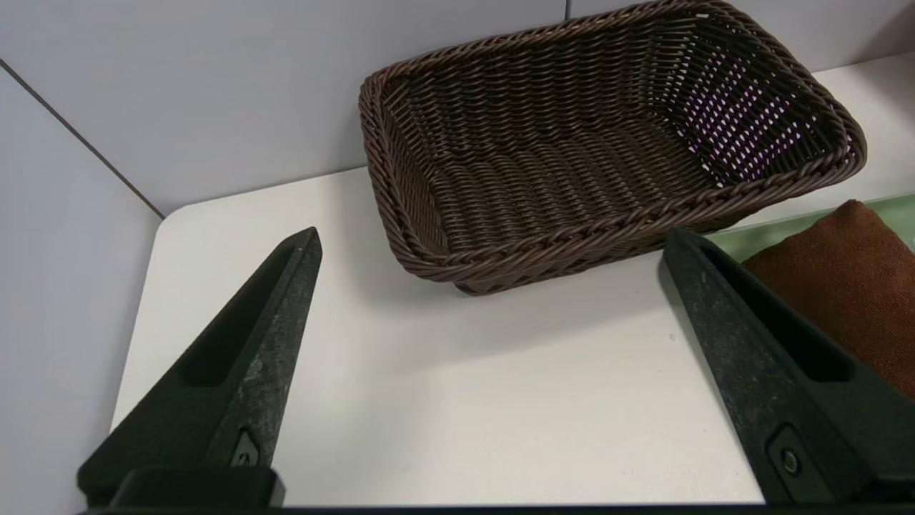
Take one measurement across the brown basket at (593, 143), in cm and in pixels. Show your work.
Actual size ≈ 30.1 cm
Edge pixels: (374, 195), (818, 83)
Size in pixels = √((818 - 374)² + (195 - 83)²) = 458 px
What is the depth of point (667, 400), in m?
0.296
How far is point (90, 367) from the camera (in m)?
0.339
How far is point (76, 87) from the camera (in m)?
0.340
